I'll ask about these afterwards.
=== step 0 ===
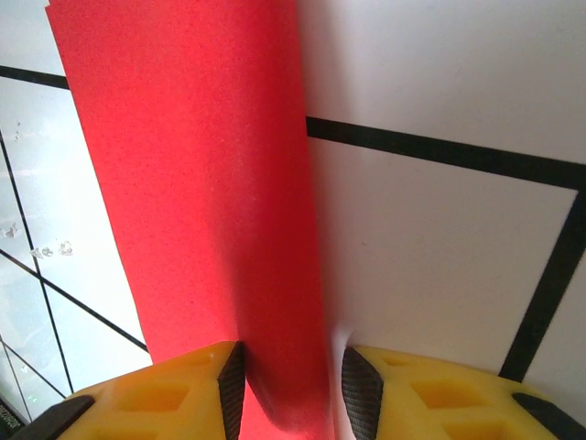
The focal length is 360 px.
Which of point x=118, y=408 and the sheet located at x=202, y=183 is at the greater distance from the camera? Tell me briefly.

The sheet located at x=202, y=183 is farther.

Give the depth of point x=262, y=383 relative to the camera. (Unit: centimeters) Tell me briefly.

9.6 cm or so.

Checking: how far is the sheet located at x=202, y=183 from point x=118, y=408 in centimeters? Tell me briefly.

I get 4.8 cm.

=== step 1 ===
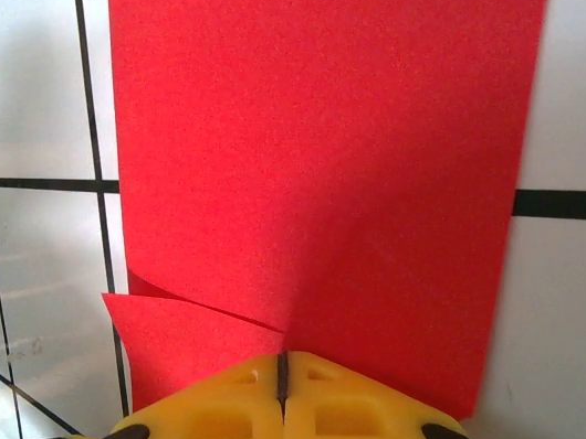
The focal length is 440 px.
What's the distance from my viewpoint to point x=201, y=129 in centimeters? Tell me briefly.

9.8 cm from the camera.

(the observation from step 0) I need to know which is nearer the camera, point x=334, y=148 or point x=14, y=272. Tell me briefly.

Going with point x=334, y=148.

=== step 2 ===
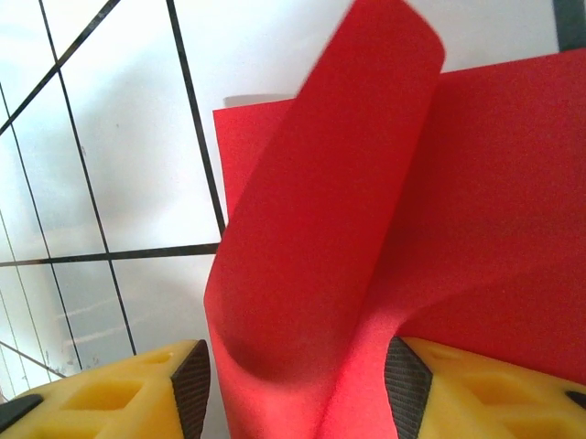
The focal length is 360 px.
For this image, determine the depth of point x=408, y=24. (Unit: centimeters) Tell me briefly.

Close to 6.9 cm.

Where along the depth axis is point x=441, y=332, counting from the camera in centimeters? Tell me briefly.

It's 8.3 cm away.

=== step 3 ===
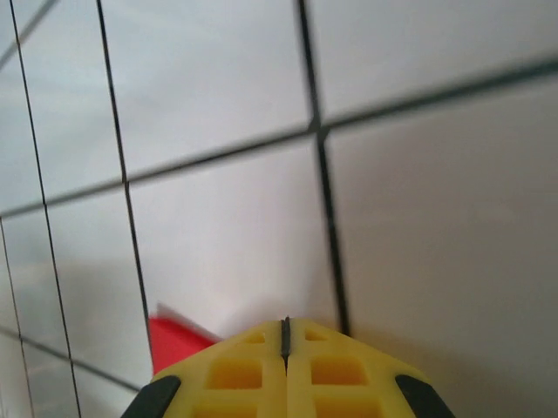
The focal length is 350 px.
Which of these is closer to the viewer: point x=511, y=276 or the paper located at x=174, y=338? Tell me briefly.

The nearer one is point x=511, y=276.

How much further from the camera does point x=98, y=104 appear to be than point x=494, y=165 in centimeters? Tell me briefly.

Roughly 9.0 cm farther from the camera.

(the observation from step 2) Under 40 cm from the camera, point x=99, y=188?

yes

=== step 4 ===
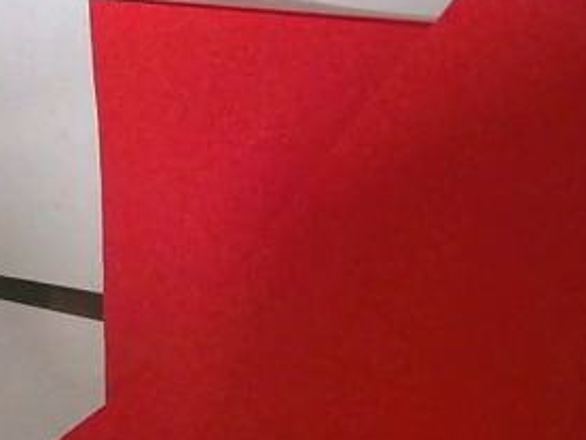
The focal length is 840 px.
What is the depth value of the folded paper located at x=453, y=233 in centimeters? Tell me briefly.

Roughly 7.2 cm.

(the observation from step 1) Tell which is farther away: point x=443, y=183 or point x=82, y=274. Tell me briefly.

Looks like point x=82, y=274.

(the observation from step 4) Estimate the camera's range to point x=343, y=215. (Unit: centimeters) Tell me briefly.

It's about 7.8 cm away.

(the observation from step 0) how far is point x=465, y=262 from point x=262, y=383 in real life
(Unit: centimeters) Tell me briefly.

Roughly 6.3 cm.

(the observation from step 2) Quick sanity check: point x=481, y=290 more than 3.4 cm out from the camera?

yes

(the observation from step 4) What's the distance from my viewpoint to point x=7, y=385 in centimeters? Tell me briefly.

It's 13.2 cm away.

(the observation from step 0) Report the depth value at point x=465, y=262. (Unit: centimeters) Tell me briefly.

Roughly 6.2 cm.

